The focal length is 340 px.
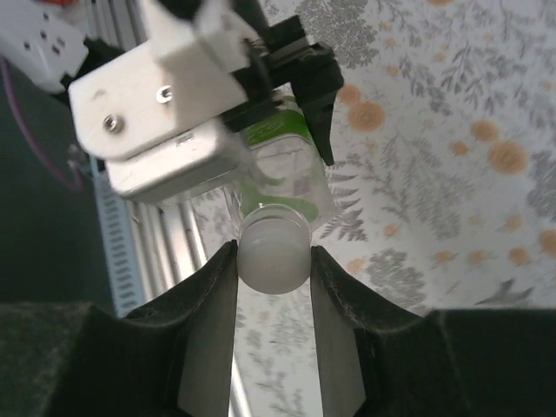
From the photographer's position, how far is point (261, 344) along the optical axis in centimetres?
38.5

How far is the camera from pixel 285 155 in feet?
0.57

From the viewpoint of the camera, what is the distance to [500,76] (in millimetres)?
431

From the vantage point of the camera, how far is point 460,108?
427 millimetres

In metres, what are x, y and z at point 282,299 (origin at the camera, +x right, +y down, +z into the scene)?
(0.004, 0.107, 0.396)

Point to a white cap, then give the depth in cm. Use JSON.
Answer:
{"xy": [274, 257], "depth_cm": 13.7}

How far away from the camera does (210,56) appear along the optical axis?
0.07 meters

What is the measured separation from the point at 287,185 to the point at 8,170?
0.55m

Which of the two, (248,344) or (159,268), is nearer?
(248,344)

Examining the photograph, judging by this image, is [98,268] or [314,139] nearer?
[314,139]

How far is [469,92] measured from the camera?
1.415 feet

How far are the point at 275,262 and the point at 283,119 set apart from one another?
3.65 inches

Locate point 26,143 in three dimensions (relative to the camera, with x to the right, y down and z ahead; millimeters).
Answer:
(-397, -100, 531)

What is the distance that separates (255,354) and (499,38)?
0.50m

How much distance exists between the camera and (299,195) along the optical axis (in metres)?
0.17

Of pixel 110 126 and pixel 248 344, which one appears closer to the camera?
pixel 110 126

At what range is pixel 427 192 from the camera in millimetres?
403

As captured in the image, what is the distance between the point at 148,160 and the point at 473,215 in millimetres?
387
